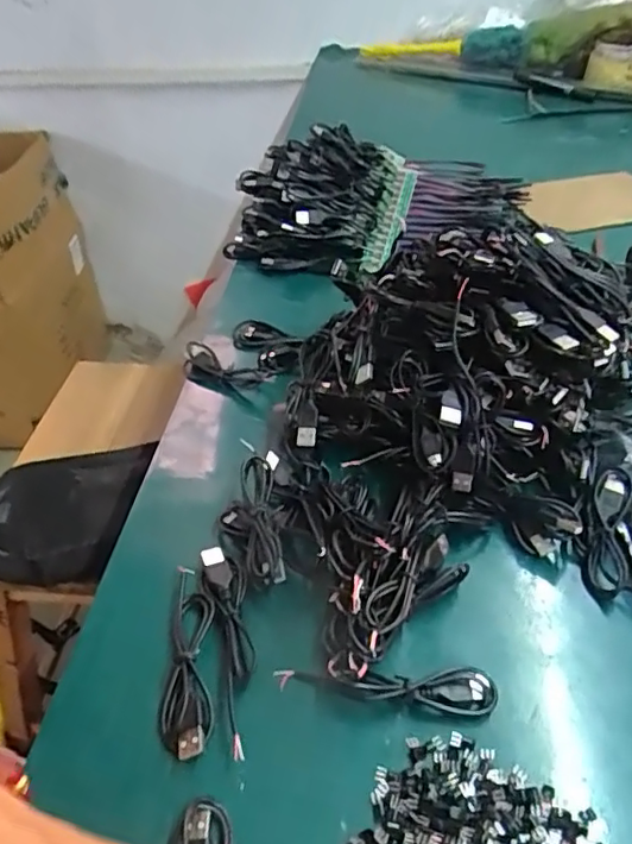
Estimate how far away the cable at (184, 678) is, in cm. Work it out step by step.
Endpoints: (186, 568), (184, 762)
Real size ≈ 10.3 cm
Size in pixels = √((186 − 184)² + (762 − 568)²) = 194 px
Focal length ≈ 670 px
Depth = focal length × real size / size in pixels = 670 × 10.3 / 194 = 35.6 cm
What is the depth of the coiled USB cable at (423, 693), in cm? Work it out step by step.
Endpoints: (273, 673), (497, 696)
Real size ≈ 11.7 cm
Size in pixels = √((497 − 273)² + (696 − 673)²) = 225 px
Depth = focal length × real size / size in pixels = 670 × 11.7 / 225 = 34.8 cm
